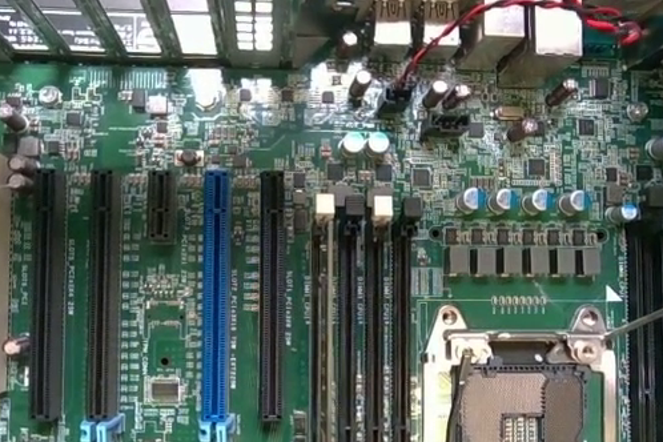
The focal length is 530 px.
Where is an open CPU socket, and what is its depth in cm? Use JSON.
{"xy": [523, 437], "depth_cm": 20.0}
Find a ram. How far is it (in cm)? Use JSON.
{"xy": [325, 350], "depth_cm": 19.7}
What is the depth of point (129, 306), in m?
0.197
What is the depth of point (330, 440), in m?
0.195
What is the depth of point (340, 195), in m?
0.199
